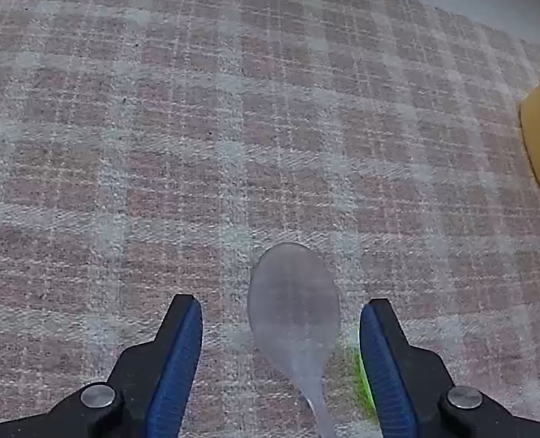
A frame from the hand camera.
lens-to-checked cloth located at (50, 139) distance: 0.171 meters.
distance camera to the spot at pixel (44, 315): 0.144 meters.
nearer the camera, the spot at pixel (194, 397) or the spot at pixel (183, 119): The spot at pixel (194, 397).
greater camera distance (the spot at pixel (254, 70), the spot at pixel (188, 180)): The spot at pixel (254, 70).
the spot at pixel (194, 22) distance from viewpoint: 0.221 meters.
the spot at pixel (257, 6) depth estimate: 0.241 meters.
